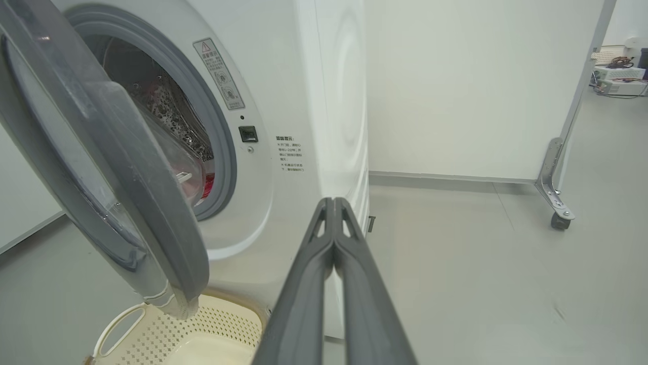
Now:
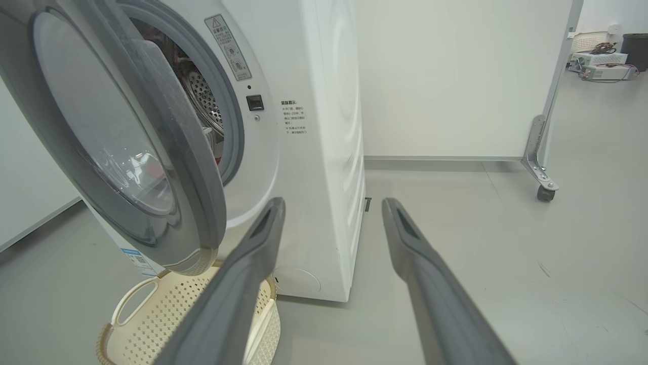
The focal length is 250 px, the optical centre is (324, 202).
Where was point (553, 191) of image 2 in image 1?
[568, 220]
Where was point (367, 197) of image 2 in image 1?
[371, 216]
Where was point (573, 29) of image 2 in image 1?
[597, 49]
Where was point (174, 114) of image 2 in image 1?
[139, 171]
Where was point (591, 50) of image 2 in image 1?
[607, 64]
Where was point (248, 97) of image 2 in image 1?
[241, 128]
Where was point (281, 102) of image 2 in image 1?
[276, 137]
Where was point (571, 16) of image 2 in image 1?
[596, 35]
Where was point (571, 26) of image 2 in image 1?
[596, 46]
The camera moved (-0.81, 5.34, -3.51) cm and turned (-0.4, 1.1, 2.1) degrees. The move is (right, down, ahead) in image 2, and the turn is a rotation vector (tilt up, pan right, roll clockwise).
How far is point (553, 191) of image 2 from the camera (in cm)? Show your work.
Match in image 1: (568, 220)
Lens distortion: too large to triangulate
Estimated depth ≈ 72.2 cm
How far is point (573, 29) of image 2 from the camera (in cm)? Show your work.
Match in image 1: (597, 49)
Lens distortion: too large to triangulate
Estimated depth ≈ 62.6 cm
